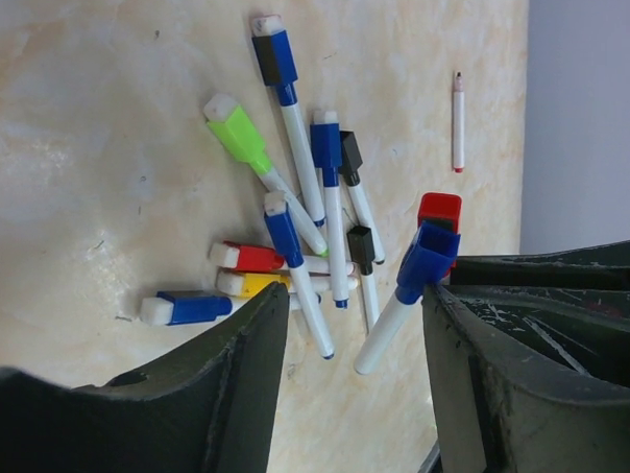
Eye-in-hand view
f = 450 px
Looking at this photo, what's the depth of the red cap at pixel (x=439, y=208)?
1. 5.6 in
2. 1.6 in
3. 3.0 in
1
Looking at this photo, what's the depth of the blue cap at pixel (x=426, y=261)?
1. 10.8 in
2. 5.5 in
2
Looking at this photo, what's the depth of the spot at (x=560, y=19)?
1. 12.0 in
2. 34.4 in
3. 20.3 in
3
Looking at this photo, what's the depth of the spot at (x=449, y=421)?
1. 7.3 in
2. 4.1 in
2
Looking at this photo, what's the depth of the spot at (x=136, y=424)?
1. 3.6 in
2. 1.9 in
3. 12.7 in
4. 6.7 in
2
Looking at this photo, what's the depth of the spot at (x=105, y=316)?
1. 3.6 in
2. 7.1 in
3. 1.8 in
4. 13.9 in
2
